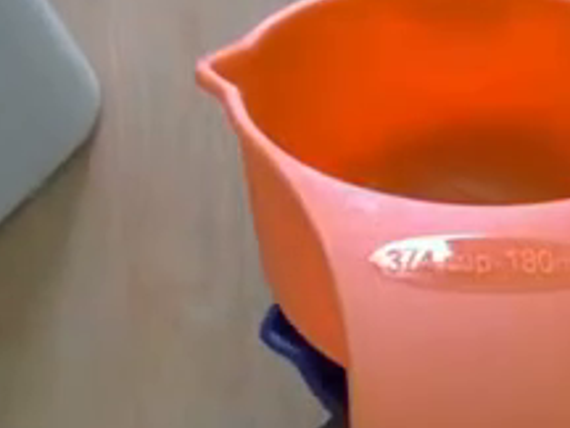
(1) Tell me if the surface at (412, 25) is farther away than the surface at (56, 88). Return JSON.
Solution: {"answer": false}
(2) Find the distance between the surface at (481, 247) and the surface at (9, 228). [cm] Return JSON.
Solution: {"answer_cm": 21.0}
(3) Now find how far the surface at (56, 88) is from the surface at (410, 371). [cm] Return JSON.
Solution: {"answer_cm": 20.5}
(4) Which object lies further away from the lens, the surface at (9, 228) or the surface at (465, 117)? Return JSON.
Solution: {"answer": "surface at (9, 228)"}
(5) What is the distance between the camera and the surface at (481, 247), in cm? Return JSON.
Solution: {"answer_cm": 10.2}
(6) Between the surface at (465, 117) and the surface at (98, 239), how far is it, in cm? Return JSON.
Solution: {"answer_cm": 13.8}
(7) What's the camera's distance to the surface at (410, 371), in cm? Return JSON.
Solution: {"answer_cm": 9.3}
